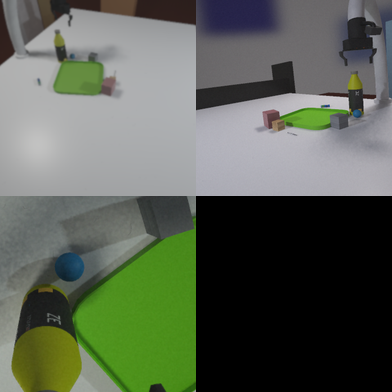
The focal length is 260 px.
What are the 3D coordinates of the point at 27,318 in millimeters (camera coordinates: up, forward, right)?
(-23, 244, -67)

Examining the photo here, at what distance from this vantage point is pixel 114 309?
35.5 centimetres

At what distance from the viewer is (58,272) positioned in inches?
11.69

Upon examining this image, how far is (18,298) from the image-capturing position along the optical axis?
327 millimetres

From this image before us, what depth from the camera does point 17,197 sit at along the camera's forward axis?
0.928 feet

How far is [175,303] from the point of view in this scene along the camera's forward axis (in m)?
0.37

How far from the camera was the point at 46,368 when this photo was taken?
0.18 meters

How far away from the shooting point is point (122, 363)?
1.285ft

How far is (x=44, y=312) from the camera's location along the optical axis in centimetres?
24.7

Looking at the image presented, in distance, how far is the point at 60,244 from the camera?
31.3 centimetres
